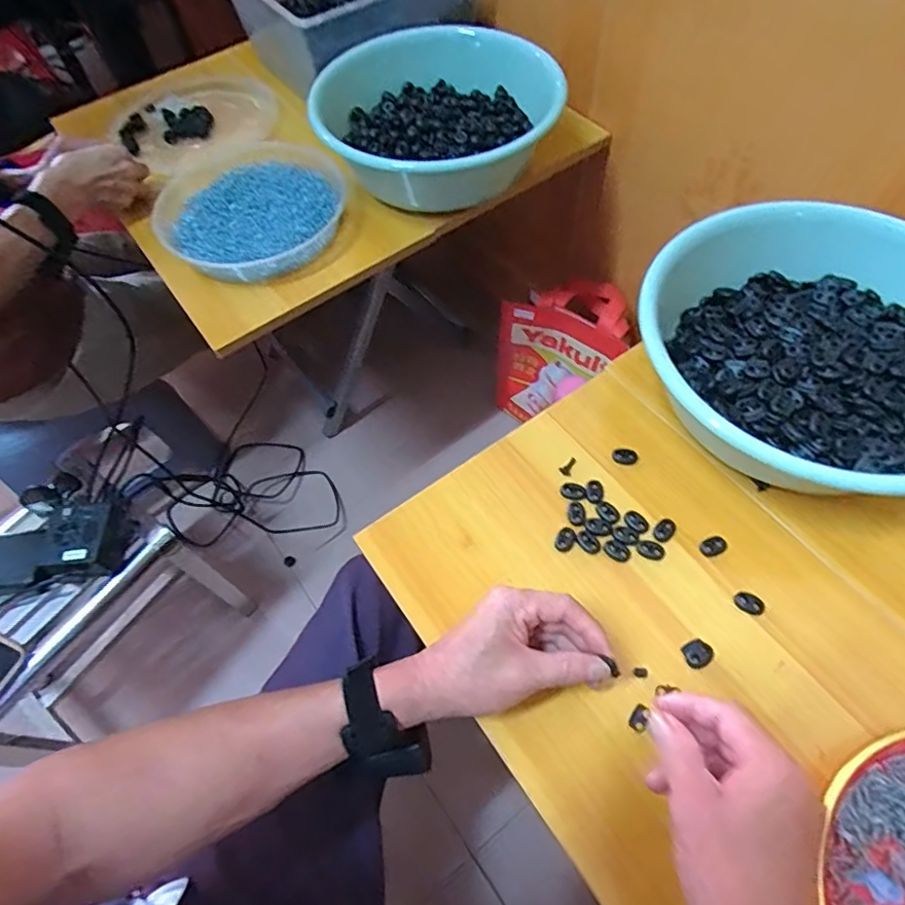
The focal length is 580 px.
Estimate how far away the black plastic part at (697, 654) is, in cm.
44.5
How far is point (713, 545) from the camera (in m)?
0.483
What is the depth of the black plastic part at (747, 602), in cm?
46.1
